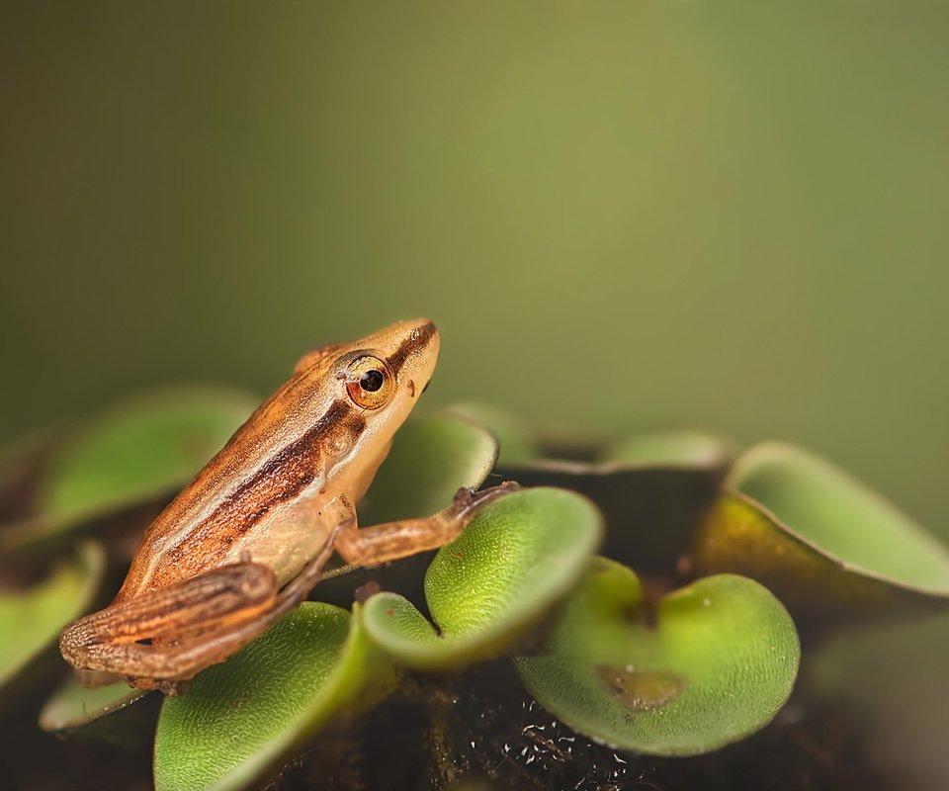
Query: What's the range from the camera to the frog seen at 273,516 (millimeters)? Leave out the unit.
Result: 77
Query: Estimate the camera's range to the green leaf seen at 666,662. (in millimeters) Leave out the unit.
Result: 66
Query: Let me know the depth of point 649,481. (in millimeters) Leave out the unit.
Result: 74
